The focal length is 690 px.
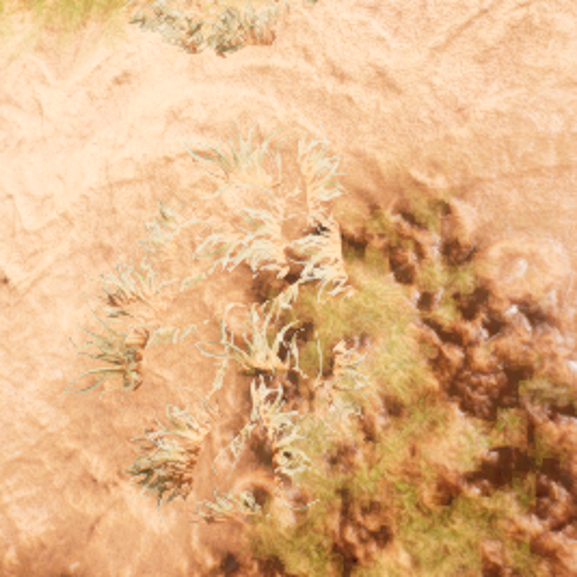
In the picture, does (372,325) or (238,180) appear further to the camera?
(238,180)

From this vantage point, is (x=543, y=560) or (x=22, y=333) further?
(x=22, y=333)

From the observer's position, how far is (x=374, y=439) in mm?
2036

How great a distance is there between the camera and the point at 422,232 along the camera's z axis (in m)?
2.05

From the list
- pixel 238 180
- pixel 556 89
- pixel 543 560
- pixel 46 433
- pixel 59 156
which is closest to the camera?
pixel 543 560

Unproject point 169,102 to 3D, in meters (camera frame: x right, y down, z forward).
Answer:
(-0.44, -0.69, 2.43)

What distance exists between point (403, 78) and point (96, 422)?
1.50m

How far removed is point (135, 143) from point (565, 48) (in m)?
1.46

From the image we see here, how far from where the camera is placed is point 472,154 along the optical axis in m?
2.03

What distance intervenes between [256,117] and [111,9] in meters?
0.86

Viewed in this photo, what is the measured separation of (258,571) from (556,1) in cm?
185

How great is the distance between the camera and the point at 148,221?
7.88 ft

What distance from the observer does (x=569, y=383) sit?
6.18 feet

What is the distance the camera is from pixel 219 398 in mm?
2216

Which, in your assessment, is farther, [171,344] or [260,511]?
[171,344]

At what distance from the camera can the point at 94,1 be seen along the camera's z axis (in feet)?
8.56

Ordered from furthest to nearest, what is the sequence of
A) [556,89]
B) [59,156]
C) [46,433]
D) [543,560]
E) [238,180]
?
[59,156]
[46,433]
[238,180]
[556,89]
[543,560]

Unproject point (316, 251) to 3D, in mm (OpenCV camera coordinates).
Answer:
(78, -122, 2089)

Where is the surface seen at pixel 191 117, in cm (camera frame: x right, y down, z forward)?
(-35, -62, 241)

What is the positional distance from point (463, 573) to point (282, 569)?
49 centimetres

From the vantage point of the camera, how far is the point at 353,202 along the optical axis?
84.5 inches

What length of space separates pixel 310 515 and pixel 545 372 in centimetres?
74

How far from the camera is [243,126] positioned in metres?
2.32
